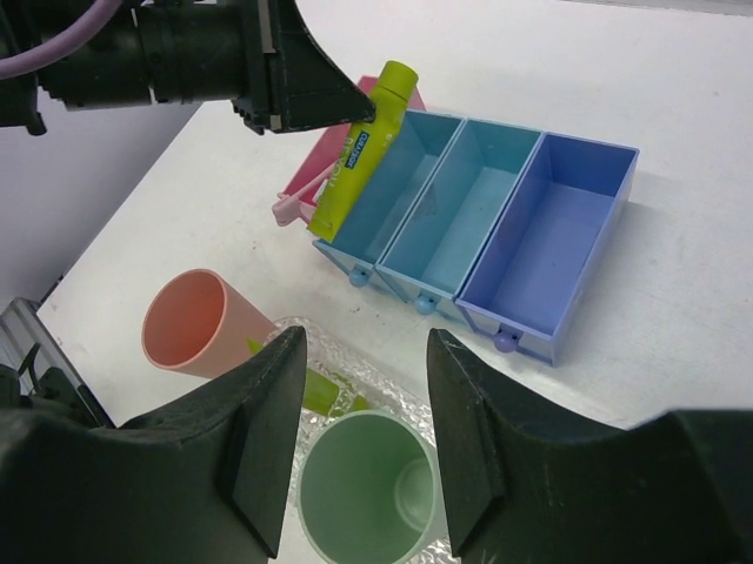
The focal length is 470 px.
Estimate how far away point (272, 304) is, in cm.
51.7
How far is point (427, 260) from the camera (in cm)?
44.7
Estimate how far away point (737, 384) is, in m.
0.319
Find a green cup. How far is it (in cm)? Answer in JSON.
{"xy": [370, 484], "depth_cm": 33.7}
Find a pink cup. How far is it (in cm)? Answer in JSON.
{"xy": [200, 323], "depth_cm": 43.4}
